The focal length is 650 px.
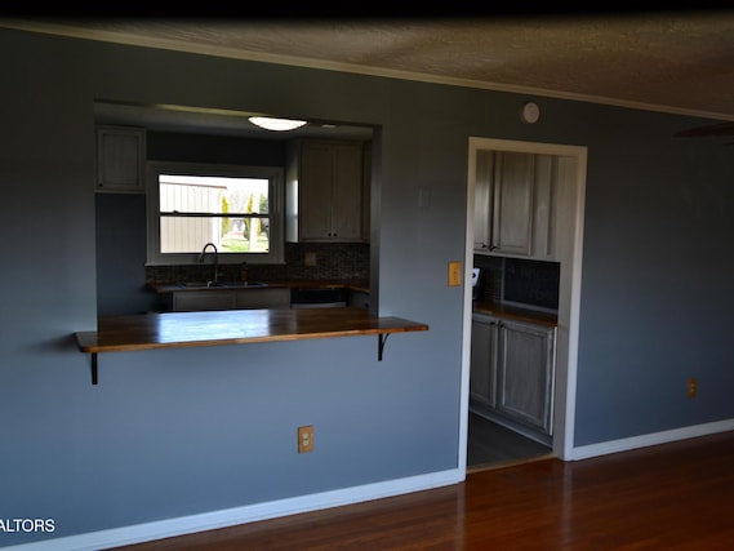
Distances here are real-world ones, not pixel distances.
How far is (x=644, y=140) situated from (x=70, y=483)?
372cm

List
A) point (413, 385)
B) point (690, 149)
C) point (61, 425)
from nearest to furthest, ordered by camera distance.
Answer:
point (61, 425) → point (413, 385) → point (690, 149)

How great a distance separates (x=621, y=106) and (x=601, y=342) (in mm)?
1452

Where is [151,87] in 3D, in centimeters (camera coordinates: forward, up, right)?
(279, 81, -93)

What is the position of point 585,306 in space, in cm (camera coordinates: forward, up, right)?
(401, -19, 133)

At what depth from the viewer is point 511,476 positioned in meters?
3.78

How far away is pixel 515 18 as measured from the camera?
7.21 feet

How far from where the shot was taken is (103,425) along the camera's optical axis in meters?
2.79

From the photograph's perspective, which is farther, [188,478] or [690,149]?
[690,149]

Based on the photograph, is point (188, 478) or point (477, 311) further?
point (477, 311)

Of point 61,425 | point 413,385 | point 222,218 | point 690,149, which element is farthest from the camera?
point 222,218

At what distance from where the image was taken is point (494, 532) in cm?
309

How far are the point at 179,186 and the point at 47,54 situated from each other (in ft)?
10.2

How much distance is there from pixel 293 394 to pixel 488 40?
1830 millimetres

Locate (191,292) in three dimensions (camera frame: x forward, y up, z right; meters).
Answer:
(5.26, -0.14, -1.42)

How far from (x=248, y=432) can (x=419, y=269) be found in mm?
1219

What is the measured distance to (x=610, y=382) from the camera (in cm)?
416

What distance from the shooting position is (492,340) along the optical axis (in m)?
4.68

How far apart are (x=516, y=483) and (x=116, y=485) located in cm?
213

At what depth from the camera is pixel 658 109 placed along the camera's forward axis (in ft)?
13.6

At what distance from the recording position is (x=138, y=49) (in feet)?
9.02

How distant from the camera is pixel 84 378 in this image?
2.74m

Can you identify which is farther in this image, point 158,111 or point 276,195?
point 276,195
